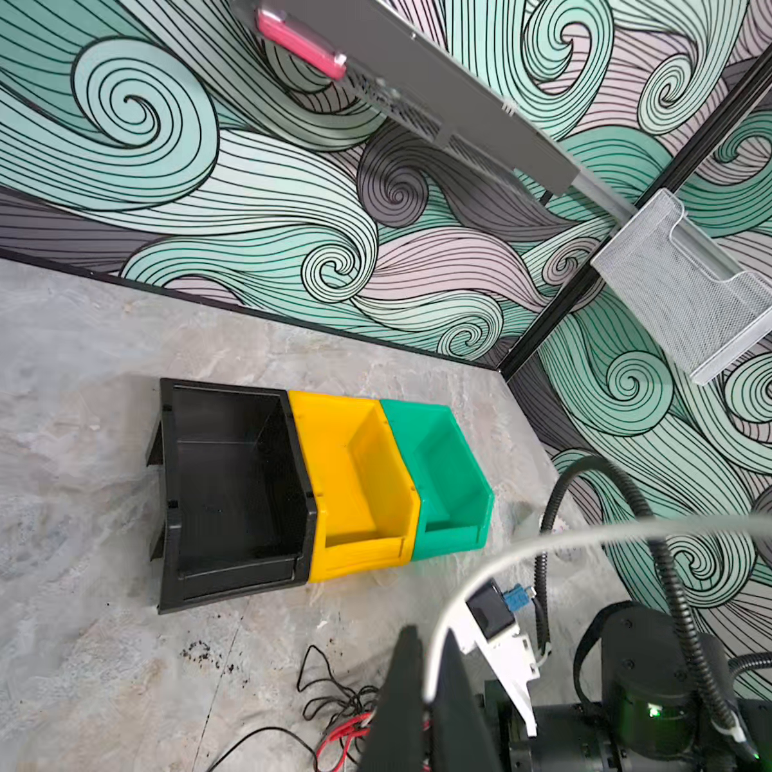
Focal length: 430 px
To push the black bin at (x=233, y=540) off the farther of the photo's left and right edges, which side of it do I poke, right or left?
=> left
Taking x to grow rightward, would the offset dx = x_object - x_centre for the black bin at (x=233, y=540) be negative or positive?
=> negative
